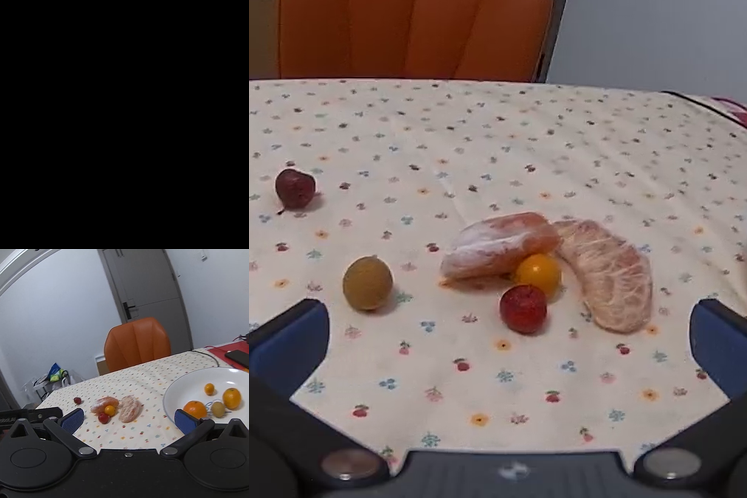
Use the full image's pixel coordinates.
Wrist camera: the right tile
- Find the true width of the brownish round fruit located at x=366, y=284. I need it in centimeters.
- about 2.6 centimeters
- What distance separates the dark red fruit located at x=295, y=188 from the camera, in centimeters?
- about 31.6 centimeters
- Say the depth of the small orange fruit located at x=538, y=273. I need it in centimeters.
- about 29.3 centimeters
